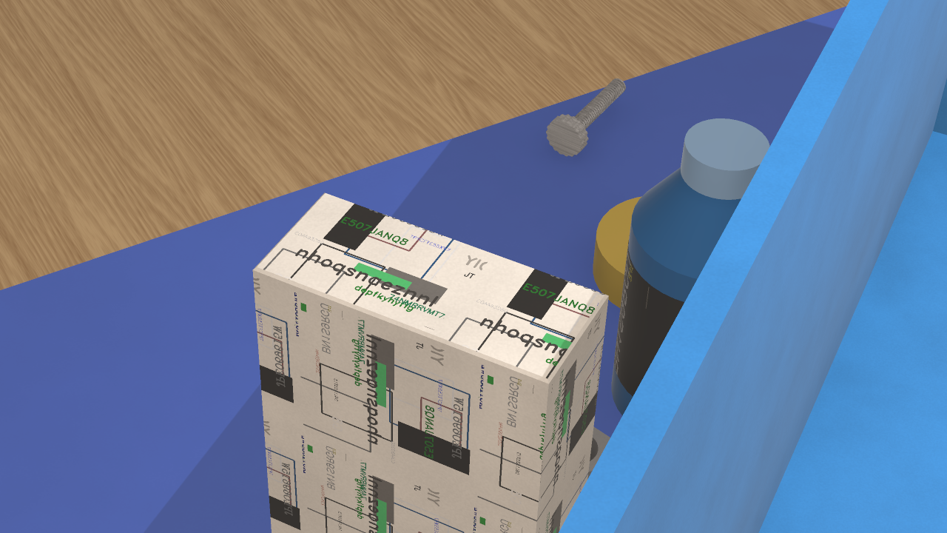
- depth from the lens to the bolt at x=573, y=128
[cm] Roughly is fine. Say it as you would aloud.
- Seventy-nine centimetres.
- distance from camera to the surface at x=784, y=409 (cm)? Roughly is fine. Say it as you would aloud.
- Fifty-eight centimetres.
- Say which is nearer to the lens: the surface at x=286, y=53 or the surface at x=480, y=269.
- The surface at x=480, y=269.
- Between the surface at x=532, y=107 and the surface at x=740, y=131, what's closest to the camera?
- The surface at x=740, y=131.
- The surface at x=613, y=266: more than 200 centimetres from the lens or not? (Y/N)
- N.
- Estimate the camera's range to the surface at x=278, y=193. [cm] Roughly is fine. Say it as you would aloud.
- Two hundred seven centimetres.
